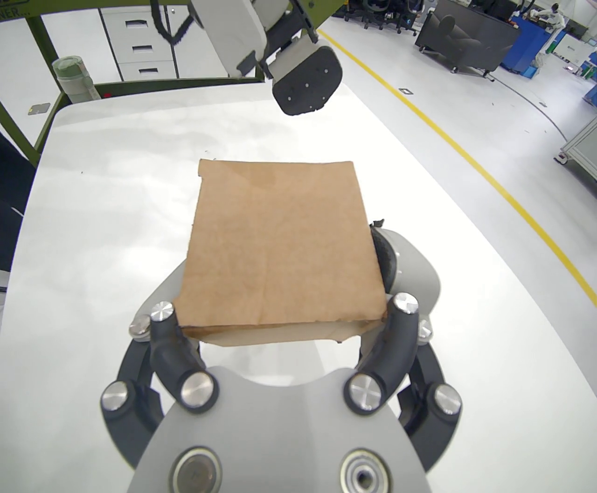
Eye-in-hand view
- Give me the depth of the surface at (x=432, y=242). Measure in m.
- 0.301 meters.
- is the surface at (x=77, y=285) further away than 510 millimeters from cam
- No.
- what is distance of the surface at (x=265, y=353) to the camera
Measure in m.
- 0.216 meters.
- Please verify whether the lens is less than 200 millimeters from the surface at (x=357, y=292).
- Yes.
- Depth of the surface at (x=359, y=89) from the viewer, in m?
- 2.081 meters.
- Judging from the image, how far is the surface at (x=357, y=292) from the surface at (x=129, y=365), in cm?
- 8.1 centimeters.
